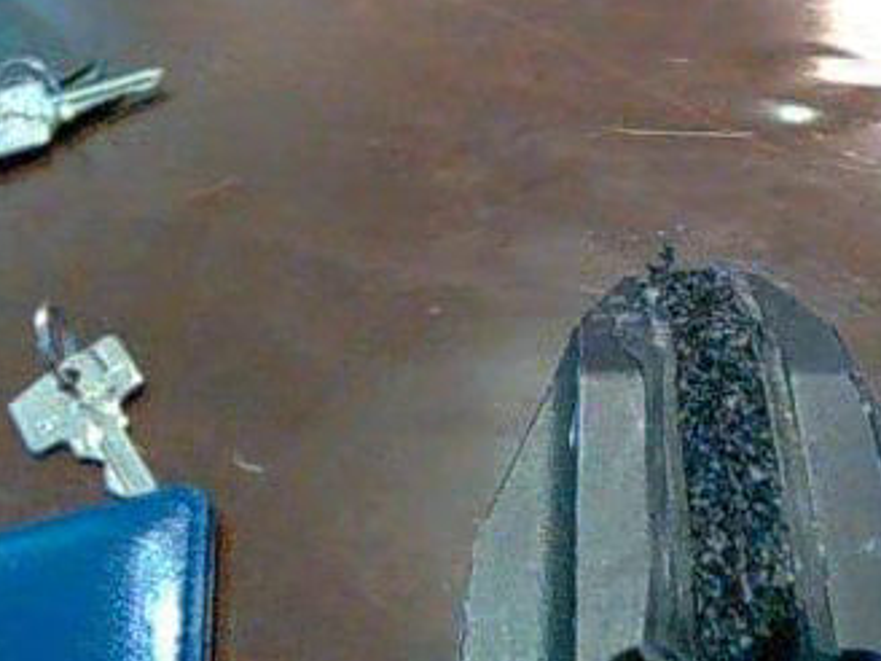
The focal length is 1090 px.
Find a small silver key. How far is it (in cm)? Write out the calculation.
Position in the image: (71, 409)
Endpoints: (72, 449), (122, 345)
Span in the image = sqrt((122 - 72)^2 + (449 - 345)^2) = 115 px
Actual span: about 2.2 cm
Depth = focal length * actual span / span in the image = 1090 * 2.2 / 115 = 20.9 cm
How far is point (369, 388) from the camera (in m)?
0.198
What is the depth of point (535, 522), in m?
0.074
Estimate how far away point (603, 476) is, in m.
0.075
